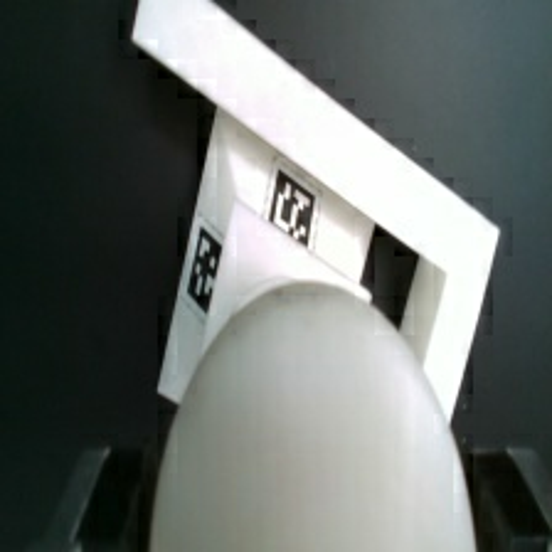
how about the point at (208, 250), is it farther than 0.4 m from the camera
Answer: no
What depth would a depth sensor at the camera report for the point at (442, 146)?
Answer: 0.21 m
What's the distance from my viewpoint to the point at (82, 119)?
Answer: 0.19 m
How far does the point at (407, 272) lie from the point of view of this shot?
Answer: 0.21 m
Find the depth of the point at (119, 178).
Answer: 0.19 m
